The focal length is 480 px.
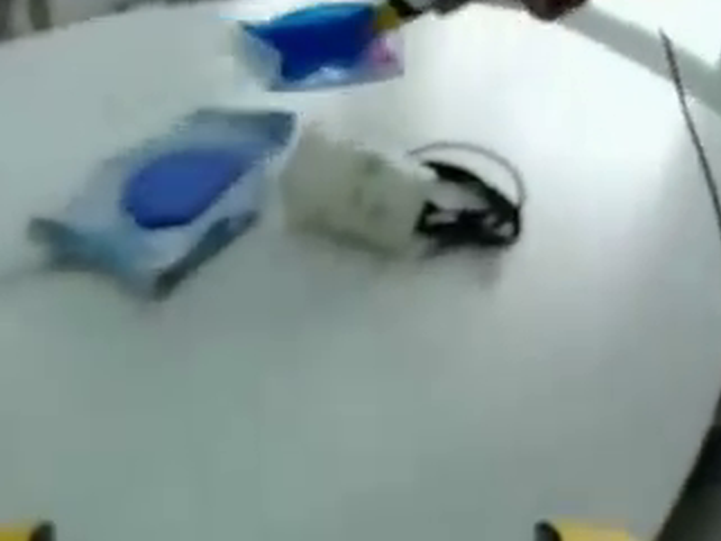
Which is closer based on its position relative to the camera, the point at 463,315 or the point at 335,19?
the point at 463,315

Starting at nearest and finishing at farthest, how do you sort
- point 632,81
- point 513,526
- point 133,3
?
point 513,526, point 632,81, point 133,3

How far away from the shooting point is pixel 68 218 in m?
0.256

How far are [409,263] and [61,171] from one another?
28.4 cm

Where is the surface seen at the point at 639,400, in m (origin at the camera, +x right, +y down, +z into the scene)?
(0.173, 0.071, 0.247)

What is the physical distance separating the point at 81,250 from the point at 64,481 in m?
0.144

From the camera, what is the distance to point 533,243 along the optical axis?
0.348m

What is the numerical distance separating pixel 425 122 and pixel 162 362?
385 mm

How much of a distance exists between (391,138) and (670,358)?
308mm

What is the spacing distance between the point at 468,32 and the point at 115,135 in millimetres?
922

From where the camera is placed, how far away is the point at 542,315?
0.944 feet

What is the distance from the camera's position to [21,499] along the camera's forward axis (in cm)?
14.3

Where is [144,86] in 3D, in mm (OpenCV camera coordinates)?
(-240, -222, 486)

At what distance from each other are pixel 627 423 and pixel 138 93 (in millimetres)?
543

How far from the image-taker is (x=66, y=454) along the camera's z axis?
165mm

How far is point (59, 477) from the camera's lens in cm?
15.6

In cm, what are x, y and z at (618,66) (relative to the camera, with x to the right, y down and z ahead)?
(87.2, -69.5, 131.4)

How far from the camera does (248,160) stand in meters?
0.344

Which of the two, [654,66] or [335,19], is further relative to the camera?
[654,66]

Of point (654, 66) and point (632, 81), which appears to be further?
point (654, 66)

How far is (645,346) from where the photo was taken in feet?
0.939

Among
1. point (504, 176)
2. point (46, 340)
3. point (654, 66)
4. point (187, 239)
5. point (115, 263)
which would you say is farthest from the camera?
point (654, 66)

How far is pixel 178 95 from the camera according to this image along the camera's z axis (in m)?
0.469
